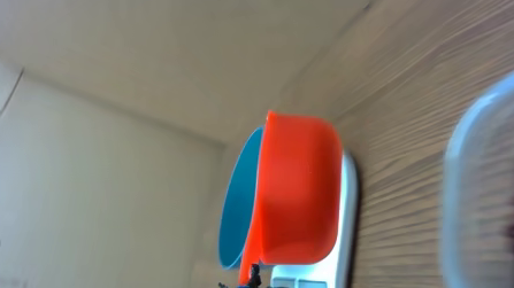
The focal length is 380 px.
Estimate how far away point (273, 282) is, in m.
0.481
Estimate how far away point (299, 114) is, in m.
0.642
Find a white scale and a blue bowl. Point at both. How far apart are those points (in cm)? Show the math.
White scale: pixel (316, 281), depth ~ 37.8 cm
Blue bowl: pixel (242, 185), depth ~ 50.2 cm
Difference across the image ~ 12.4 cm
Depth difference = 50.2 - 37.8 = 12.4 cm
Straight-line distance = sqrt(difference across the image**2 + depth difference**2) = sqrt(12.4**2 + 12.4**2) = 17.5 cm
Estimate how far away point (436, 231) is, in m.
0.279
